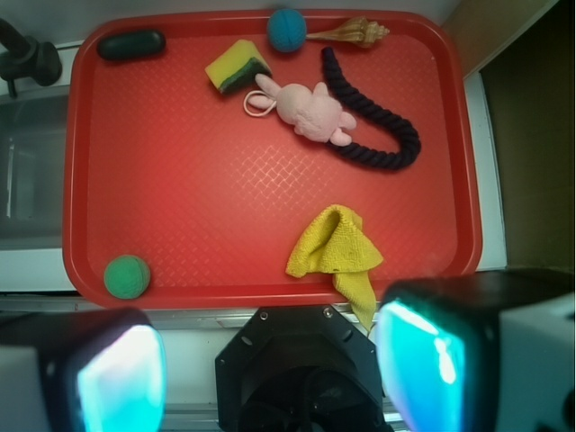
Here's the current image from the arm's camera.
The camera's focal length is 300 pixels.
Prompt: depth from camera for the point at [362, 84]
Answer in centimetres. Number only.
Response: 30.9

Prompt: What distance separates the point at [400, 83] from the camera? Answer in centimetres. Number only.
Response: 31.1

Prompt: farther from camera: the point at [556, 158] than the point at [347, 58]?
Response: No

Prompt: Let me know the depth of the point at [353, 102]. Answer in centimetres. Number only.
Response: 29.5

